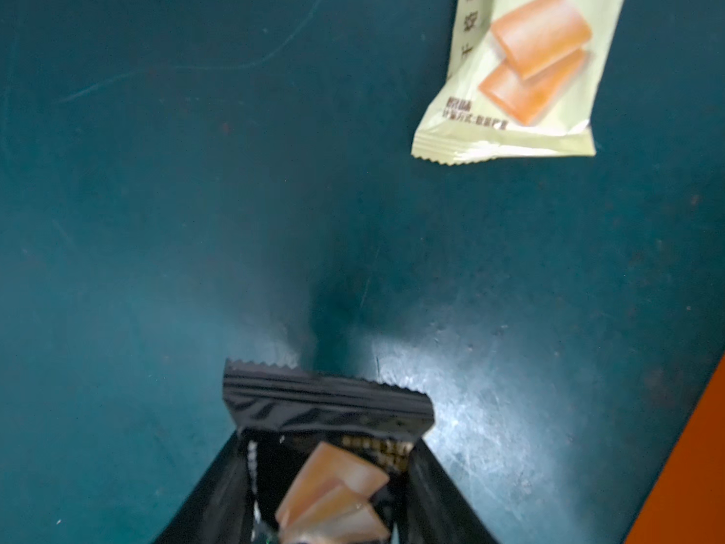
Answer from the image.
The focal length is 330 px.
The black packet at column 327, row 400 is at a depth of 7.8 cm.
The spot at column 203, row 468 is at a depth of 14.3 cm.
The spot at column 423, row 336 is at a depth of 13.0 cm.
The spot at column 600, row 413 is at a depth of 13.5 cm.
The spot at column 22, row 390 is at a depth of 13.7 cm.
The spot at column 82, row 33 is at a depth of 10.9 cm.
